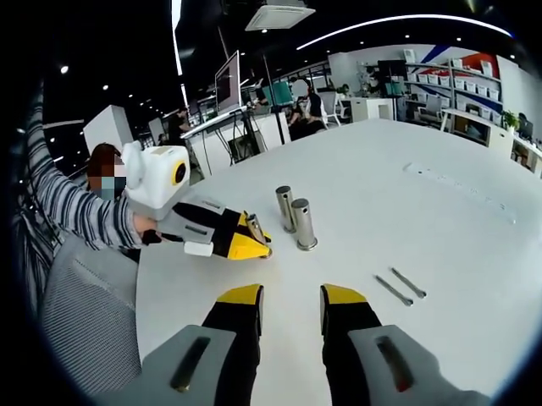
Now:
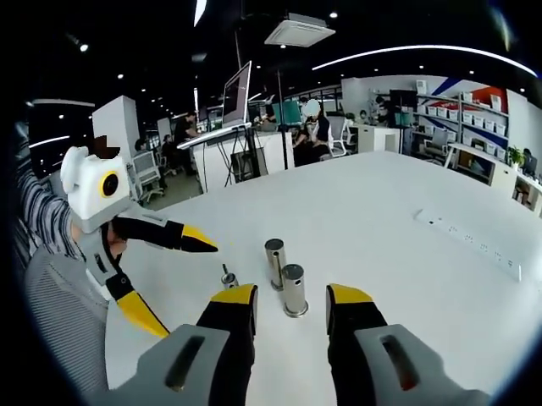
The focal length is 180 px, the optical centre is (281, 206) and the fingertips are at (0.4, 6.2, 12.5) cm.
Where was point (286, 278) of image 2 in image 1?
[295, 208]
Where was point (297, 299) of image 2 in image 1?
[307, 230]
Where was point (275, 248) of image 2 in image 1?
[284, 191]
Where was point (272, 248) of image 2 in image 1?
[281, 191]
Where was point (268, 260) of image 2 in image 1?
[280, 208]
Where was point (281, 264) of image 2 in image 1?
[290, 203]
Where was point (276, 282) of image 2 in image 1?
[288, 227]
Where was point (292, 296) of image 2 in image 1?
[302, 227]
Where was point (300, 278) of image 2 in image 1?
[306, 207]
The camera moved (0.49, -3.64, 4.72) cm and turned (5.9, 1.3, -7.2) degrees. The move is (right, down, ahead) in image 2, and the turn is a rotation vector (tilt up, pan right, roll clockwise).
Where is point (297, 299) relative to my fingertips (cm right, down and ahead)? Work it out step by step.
Match in image 1: (307, 230)
Lens distortion: too large to triangulate
Estimated depth ≈ 15.3 cm
Right of the camera ≈ 1.5 cm
Down from the camera ≈ 8.8 cm
Offset = (right, down, depth) − fingertips = (1.5, 8.8, 15.3) − (0.4, 6.2, 12.5) = (1.1, 2.6, 2.8) cm
Would the fingertips close on that exact spot? no
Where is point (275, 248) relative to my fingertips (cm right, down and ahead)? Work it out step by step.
Match in image 1: (284, 191)
Lens distortion: small
With the camera's turn undone = (284, 191) rotated by (-5.9, -1.3, 7.2) degrees = (281, 210)
Shift in y = 210 − 248 = -38 px
Pixels from centre = 210 − 206 = 4 px
Depth = (focal length × move down − pixels from centre × move ahead) ÷ shift = (180 × (-3.64) − 4 × 4.72) ÷ (-38) = (-655.2 − 18.88) ÷ (-38) = -674.08 ÷ (-38) = 17.7 cm
Right of the camera = (x − centre x) × depth ÷ focal length = (275 − 281) × 17.7 ÷ 180 = -0.6 cm
Down from the camera = (y − centre y) × depth ÷ focal length = (248 − 206) × 17.7 ÷ 180 = 4.1 cm
Offset = (right, down, depth) − fingertips = (-0.6, 4.1, 17.7) − (0.4, 6.2, 12.5) = (-1.0, -2.1, 5.2) cm
Would the fingertips close on that exact spot? no
